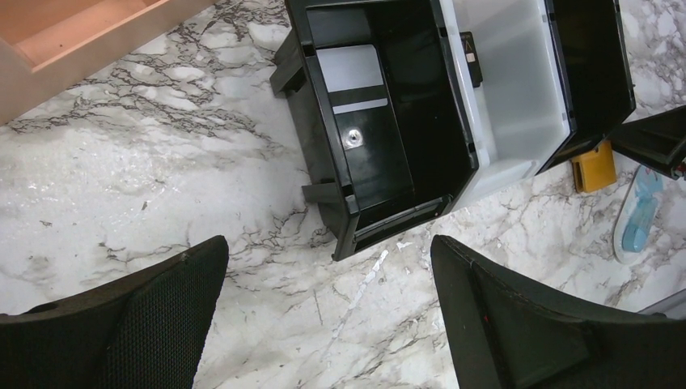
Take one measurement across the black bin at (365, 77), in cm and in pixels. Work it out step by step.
Real size ≈ 12.8 cm
Edges: (298, 133), (458, 95)
Size in pixels = √((458 − 298)² + (133 − 95)²) = 164 px
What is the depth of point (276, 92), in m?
0.282
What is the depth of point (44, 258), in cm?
22.0
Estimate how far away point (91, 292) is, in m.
0.085
